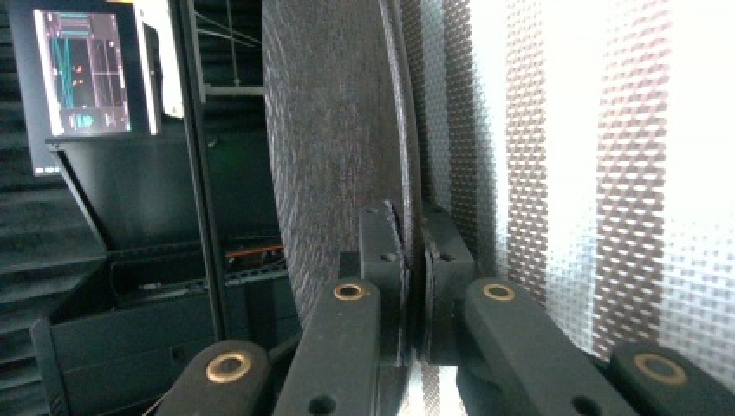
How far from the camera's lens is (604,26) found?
65mm

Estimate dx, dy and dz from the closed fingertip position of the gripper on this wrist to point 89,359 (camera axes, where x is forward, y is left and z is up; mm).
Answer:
(806, 695, -366)

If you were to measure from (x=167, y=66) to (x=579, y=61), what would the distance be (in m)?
1.02

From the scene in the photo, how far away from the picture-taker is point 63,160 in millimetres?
1065

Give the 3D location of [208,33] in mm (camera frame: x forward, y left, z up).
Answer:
(1430, 606, 668)

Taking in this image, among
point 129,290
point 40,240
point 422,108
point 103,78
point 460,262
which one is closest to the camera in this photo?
point 460,262

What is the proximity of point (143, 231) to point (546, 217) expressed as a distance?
1455 mm

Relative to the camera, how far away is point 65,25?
1137 mm

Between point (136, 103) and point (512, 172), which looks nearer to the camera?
point (512, 172)

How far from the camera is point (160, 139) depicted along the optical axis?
1.11 m

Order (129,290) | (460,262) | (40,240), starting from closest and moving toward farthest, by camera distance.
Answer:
(460,262)
(129,290)
(40,240)

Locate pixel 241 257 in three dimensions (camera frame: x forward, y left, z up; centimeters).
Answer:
(146.4, 48.9, -19.1)

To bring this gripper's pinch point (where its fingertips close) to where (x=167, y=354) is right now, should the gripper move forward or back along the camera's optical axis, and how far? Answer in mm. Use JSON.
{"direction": "forward", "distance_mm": 865}

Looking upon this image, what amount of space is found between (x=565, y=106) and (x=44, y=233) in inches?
75.13

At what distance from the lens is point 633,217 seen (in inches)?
2.56

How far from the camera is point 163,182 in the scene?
1193 millimetres

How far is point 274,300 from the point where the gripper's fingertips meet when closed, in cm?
111.3

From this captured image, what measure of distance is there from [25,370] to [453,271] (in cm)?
208.3

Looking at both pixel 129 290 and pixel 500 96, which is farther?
pixel 129 290

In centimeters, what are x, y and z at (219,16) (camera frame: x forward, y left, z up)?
(144.4, 57.2, 74.1)

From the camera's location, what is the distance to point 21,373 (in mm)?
1495

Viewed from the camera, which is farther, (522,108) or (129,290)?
(129,290)

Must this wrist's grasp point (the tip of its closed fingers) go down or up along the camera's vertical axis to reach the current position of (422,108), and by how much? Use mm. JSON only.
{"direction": "up", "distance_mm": 39}

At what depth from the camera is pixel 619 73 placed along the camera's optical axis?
64 mm

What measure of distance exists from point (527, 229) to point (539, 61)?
3.7 cm

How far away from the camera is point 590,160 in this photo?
0.233ft

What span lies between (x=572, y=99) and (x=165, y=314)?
110.7 cm
